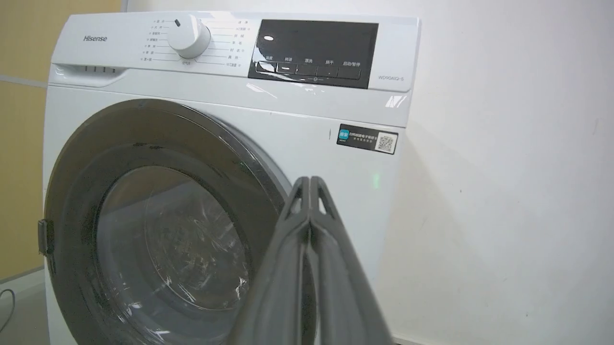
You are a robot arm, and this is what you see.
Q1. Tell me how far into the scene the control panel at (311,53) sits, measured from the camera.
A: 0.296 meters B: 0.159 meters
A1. A

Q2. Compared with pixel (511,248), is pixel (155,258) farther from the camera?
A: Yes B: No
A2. B

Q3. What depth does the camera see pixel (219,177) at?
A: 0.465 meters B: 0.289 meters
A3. B

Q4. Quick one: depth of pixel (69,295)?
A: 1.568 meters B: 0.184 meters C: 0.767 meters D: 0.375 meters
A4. D

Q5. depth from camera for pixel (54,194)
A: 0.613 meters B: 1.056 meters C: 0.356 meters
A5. C

